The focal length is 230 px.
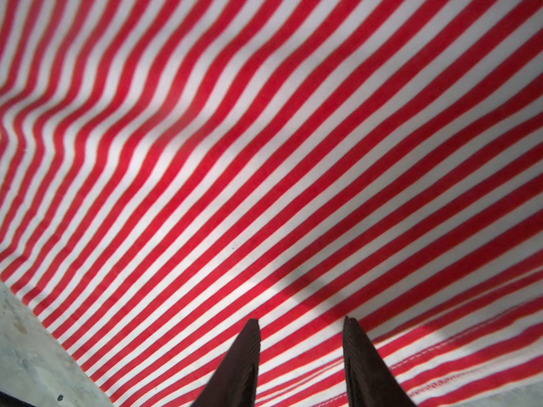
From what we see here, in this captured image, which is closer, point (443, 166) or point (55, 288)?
point (443, 166)

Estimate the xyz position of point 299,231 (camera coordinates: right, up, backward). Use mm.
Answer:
(13, -11, -98)

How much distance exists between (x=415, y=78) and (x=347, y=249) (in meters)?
0.063

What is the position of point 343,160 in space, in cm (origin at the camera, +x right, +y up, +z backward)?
(2.8, 1.6, -8.7)

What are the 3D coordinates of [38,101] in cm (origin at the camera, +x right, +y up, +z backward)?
(-11.5, 4.7, -12.6)

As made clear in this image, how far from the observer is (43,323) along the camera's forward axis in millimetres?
182

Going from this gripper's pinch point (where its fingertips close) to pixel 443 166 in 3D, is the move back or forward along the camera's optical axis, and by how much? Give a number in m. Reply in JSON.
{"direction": "back", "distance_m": 0.019}

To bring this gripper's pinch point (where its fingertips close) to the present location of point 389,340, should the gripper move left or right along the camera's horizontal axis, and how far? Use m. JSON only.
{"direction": "right", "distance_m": 0.040}

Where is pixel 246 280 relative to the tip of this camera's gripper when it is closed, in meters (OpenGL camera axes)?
(-0.022, 0.015, -0.017)

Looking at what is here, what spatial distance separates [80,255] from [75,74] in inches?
3.75

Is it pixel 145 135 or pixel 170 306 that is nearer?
pixel 145 135

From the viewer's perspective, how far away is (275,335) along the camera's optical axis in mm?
112

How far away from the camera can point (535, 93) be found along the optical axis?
6.5 cm

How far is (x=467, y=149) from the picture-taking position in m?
0.073

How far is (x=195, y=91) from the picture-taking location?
98 millimetres

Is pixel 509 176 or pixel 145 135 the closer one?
pixel 509 176

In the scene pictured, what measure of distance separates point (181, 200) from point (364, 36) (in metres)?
0.101

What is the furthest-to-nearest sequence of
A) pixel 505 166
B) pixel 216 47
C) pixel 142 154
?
pixel 142 154
pixel 216 47
pixel 505 166

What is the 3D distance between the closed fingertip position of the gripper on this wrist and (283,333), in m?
0.018

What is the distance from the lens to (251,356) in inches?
3.33

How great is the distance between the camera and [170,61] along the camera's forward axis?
3.85 inches

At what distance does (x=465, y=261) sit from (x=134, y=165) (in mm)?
148

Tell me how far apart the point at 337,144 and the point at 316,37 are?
0.119ft

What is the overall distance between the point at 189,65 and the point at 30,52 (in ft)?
0.275

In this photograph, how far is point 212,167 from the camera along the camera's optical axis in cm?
10.5

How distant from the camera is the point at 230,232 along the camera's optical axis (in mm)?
111

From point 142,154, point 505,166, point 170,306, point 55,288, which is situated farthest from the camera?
point 55,288
